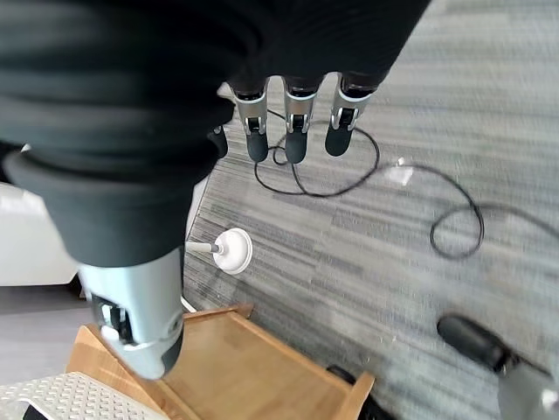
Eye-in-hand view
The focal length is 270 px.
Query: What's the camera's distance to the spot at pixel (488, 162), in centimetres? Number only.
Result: 55
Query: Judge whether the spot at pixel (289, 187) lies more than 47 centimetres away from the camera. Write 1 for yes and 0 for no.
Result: 1
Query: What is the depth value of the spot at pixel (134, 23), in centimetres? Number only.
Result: 4
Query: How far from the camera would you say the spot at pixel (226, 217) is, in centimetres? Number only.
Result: 88
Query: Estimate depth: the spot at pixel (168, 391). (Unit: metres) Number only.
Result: 0.34
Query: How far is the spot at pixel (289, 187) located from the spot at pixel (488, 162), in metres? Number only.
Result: 0.44
